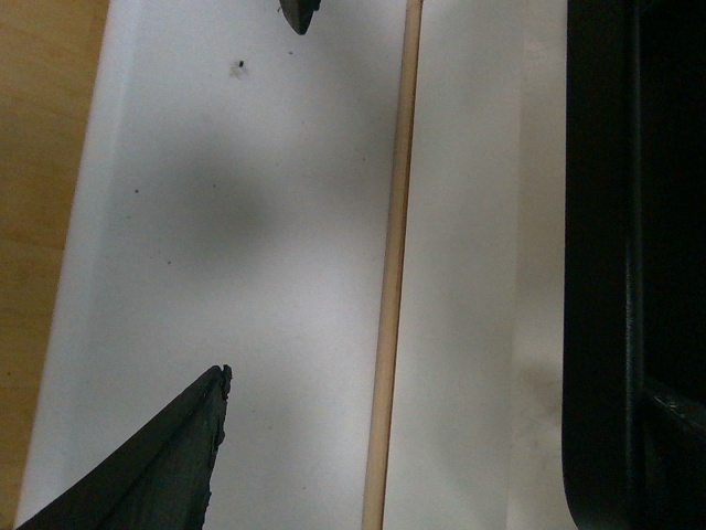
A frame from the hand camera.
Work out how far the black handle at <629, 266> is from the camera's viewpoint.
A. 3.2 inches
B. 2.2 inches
A. 3.2 inches
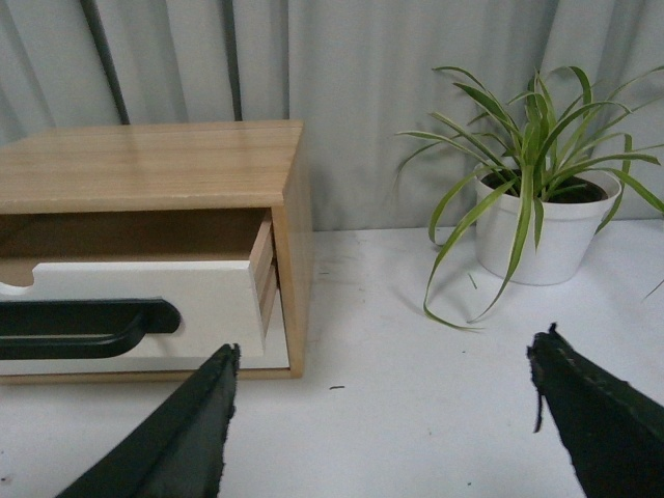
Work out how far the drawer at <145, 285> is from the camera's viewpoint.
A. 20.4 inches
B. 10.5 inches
B. 10.5 inches
